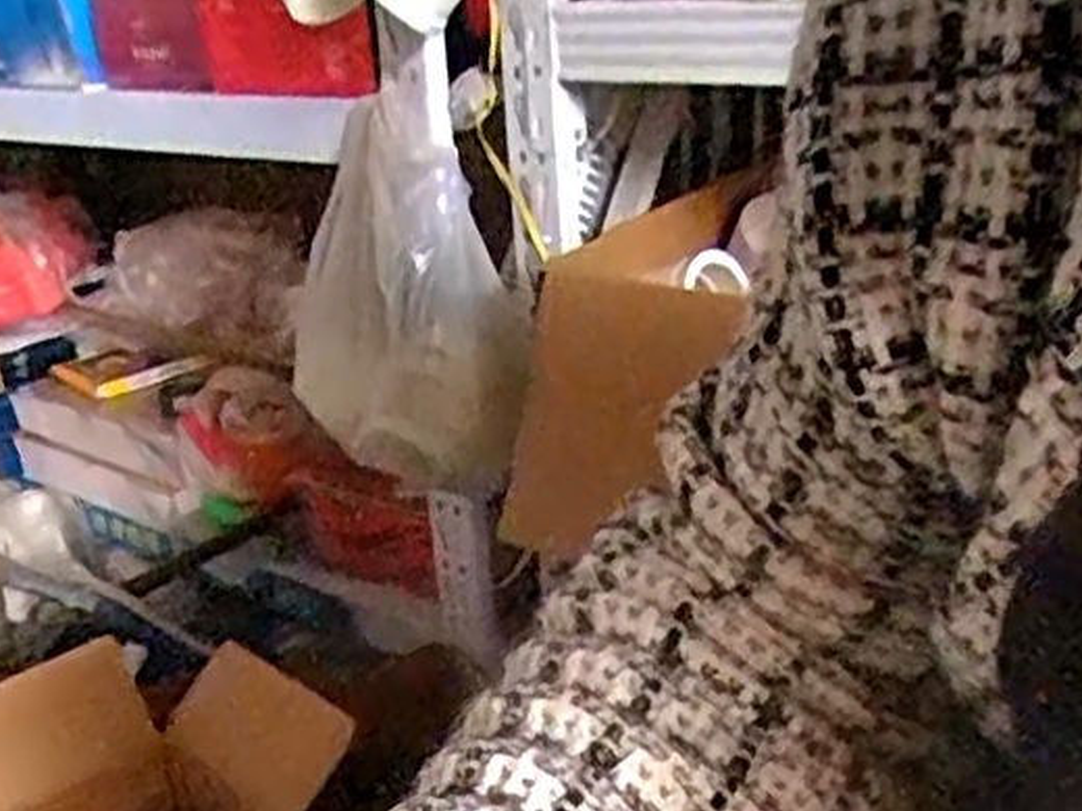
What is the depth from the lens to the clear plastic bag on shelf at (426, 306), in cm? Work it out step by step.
Edges: (420, 55), (359, 464)
Physical span across the view ≈ 32.9 cm
Span in pixels = √((420 - 359)² + (464 - 55)²) = 414 px
Focal length ≈ 1200 px
Distance = focal length × physical span / span in pixels = 1200 × 32.9 / 414 = 95.4 cm
